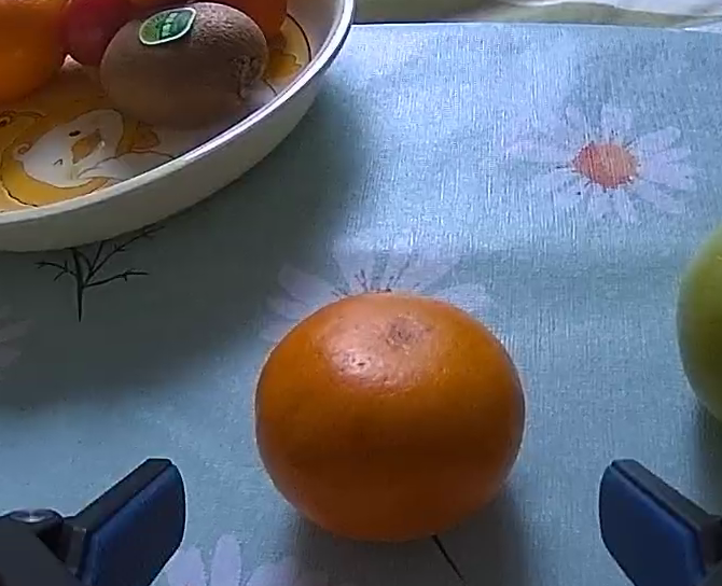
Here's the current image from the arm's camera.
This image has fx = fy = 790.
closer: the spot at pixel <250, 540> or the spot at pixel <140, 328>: the spot at pixel <250, 540>
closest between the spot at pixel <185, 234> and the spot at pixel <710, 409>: the spot at pixel <710, 409>
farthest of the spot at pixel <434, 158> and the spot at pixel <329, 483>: the spot at pixel <434, 158>
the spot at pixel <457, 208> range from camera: 249 millimetres
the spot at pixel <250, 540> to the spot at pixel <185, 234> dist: 110 millimetres
